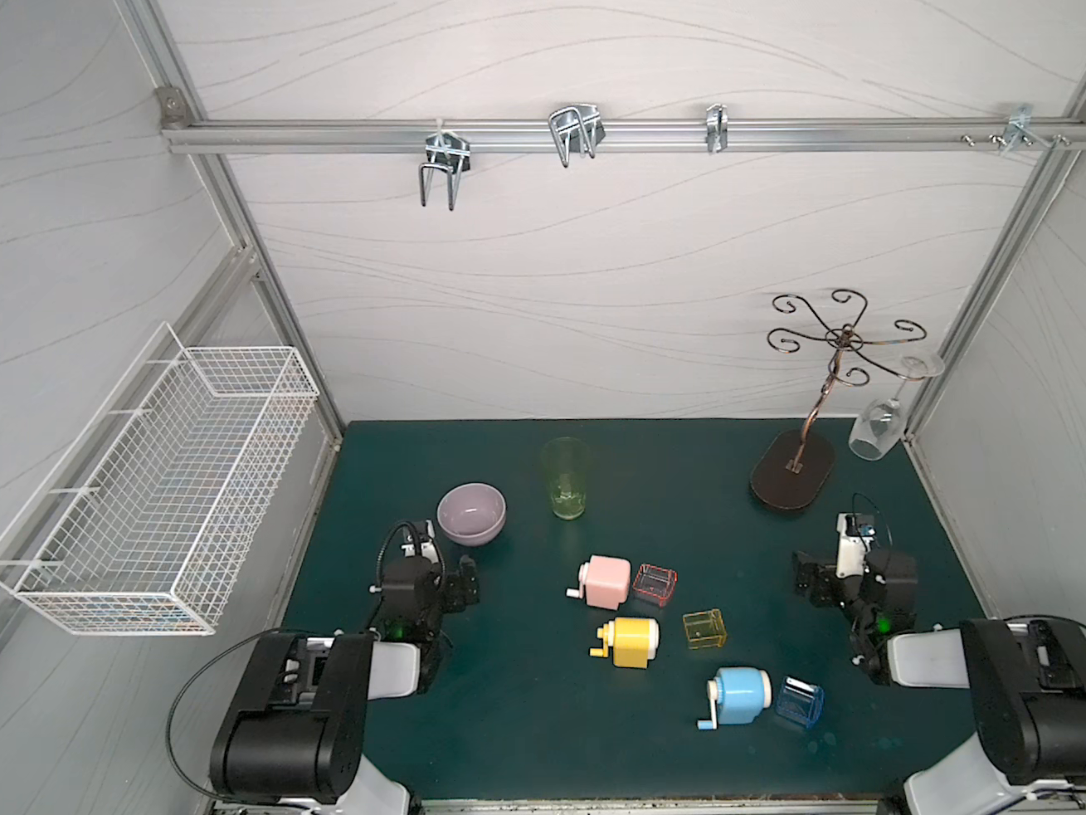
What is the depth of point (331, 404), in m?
1.21
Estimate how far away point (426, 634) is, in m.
0.75
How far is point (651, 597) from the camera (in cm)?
99.3
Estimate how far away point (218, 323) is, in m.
0.84
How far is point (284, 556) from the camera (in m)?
1.09
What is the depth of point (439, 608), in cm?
82.2
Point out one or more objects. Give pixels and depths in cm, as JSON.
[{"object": "yellow transparent tray", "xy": [709, 626], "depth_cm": 96.6}, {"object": "green glass tumbler", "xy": [567, 478], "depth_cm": 101.5}, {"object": "copper glass holder stand", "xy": [796, 466], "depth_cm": 114.4}, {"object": "white wire basket", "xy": [189, 456], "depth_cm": 75.6}, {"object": "lilac ceramic bowl", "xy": [473, 513], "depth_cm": 104.7}, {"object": "red transparent tray", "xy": [657, 588], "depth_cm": 99.5}]
